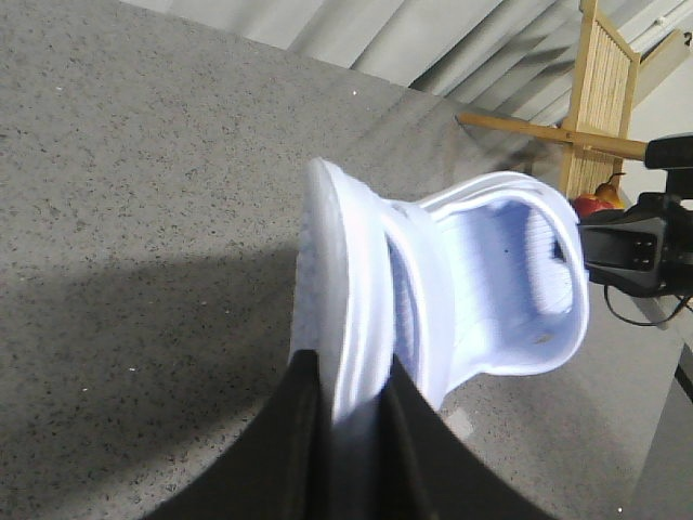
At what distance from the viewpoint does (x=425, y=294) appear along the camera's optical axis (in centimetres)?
14.2

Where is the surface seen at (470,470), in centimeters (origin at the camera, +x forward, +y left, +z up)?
(7.2, -1.7, -3.1)

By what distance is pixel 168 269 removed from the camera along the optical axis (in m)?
0.345

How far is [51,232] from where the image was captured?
0.303m

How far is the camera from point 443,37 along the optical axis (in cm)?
80.6

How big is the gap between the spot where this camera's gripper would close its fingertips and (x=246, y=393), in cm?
23.6

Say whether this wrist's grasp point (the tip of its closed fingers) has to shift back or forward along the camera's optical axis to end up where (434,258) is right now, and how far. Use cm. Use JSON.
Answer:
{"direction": "forward", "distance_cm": 3.5}

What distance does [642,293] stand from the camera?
36.6 cm

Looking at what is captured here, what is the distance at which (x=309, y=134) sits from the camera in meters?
0.568

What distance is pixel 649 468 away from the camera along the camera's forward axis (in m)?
0.723

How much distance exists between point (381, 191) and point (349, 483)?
536 mm

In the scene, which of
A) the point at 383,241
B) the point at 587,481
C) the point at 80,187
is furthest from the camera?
the point at 587,481

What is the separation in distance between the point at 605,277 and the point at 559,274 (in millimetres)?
58

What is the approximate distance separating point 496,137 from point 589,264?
783 millimetres

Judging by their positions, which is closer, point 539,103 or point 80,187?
point 80,187

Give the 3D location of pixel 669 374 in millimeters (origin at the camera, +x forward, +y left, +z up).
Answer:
(1037, -620, -261)

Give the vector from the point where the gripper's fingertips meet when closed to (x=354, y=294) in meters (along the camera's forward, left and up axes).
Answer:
(-0.012, -0.002, 0.022)

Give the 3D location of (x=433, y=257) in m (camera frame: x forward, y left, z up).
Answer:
(0.151, -0.024, -0.005)

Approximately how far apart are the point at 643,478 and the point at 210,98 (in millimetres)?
697

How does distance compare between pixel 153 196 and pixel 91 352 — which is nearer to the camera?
pixel 91 352

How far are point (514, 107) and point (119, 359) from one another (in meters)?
1.151

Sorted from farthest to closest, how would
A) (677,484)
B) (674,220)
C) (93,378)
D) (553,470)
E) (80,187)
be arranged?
1. (677,484)
2. (553,470)
3. (674,220)
4. (80,187)
5. (93,378)

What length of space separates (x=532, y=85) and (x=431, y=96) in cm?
36.2

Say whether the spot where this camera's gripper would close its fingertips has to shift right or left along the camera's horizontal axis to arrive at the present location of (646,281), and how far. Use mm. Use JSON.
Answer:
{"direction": "right", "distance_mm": 202}

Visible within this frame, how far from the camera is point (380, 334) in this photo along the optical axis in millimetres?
101

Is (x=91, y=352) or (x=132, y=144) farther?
(x=132, y=144)

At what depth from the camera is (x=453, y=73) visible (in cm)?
94.7
